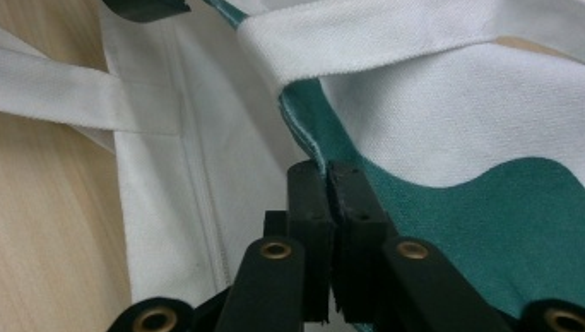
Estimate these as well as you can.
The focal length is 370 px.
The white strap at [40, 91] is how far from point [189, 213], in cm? 7.2 cm
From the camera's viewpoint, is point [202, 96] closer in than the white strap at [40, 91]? no
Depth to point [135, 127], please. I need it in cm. 15.2 cm
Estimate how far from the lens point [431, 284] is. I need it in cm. 6.1 cm
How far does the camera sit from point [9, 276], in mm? 136 mm
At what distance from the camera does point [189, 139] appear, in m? 0.160 m
